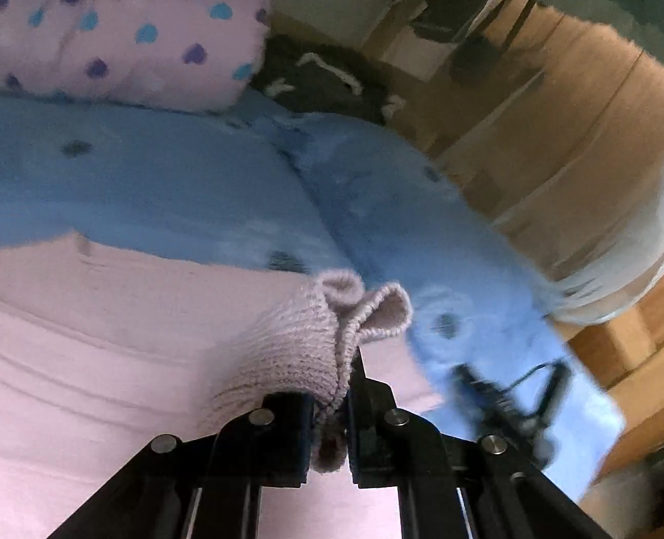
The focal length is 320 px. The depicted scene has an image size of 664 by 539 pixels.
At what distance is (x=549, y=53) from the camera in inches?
20.49

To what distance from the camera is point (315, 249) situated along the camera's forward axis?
45.7cm

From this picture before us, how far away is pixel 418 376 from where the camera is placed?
355 mm

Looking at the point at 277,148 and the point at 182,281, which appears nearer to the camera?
the point at 182,281

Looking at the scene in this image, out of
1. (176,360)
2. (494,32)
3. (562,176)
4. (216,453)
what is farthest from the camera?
(494,32)

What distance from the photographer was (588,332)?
0.521 meters

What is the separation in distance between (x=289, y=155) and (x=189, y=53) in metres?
0.288

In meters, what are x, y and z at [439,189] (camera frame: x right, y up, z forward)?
(0.239, 0.179, 0.660)

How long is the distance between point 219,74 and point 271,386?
1.832 ft

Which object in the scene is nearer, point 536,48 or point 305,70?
point 536,48

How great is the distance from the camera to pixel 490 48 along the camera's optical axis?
2.151ft

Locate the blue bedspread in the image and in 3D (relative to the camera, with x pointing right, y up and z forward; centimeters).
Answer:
(164, 186), at (-23.3, 11.7, 38.6)

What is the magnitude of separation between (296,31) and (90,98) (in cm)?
78.2

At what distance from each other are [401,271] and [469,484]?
0.406 m

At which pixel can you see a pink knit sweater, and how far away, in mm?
[87,356], 201 mm

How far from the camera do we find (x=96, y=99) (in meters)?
0.399

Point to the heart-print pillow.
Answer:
(106, 16)

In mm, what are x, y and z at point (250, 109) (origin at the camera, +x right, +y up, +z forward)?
(-204, 402, 702)

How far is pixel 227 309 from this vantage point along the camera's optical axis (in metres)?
0.299

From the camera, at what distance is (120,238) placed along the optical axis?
11.60 inches
